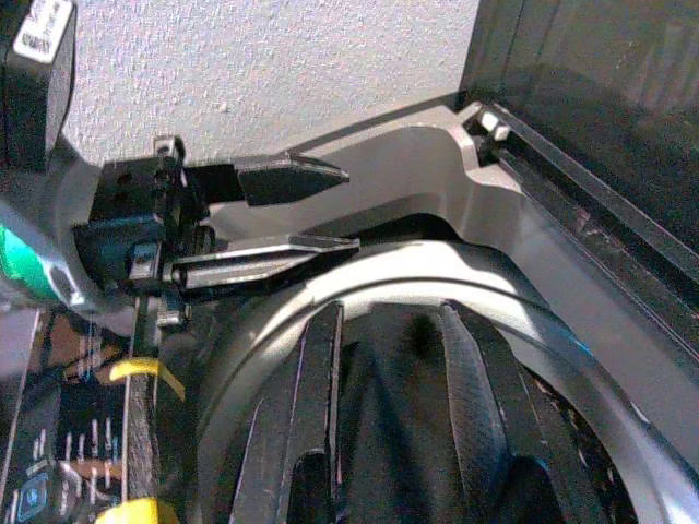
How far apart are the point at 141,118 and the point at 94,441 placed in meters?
0.298

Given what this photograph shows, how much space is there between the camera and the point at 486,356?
0.272 feet

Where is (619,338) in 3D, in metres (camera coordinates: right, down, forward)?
(0.163, 0.050, 0.266)

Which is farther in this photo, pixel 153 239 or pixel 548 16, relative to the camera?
pixel 548 16

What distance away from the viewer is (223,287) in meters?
0.164

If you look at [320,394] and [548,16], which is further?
[548,16]

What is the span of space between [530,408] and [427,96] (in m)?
0.336

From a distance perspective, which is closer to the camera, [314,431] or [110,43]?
[314,431]

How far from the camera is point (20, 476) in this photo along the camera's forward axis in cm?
18.2

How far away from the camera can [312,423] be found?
7.1cm

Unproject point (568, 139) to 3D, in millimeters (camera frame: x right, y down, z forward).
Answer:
(141, -76, 283)

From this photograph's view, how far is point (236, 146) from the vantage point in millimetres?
449

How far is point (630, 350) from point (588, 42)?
179mm

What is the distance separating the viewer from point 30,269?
0.559ft

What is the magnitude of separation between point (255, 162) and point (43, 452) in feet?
0.498

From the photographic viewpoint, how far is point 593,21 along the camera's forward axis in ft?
0.782

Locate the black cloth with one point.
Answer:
(393,427)

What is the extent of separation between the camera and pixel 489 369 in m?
0.080
